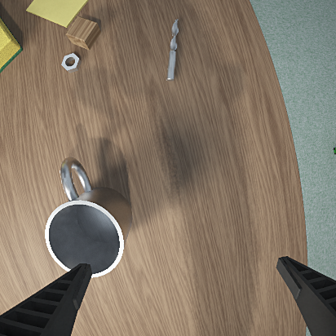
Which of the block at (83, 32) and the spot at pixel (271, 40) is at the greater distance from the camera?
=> the spot at pixel (271, 40)
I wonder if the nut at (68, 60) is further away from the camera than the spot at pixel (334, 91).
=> no
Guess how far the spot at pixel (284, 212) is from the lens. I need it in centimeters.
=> 27.6 cm
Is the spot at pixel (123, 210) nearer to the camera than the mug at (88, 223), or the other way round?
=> the spot at pixel (123, 210)
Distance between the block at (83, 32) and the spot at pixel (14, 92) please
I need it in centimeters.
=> 11.3 cm
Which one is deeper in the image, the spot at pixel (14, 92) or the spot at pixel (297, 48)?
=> the spot at pixel (297, 48)
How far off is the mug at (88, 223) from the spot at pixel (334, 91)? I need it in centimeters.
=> 160.1 cm
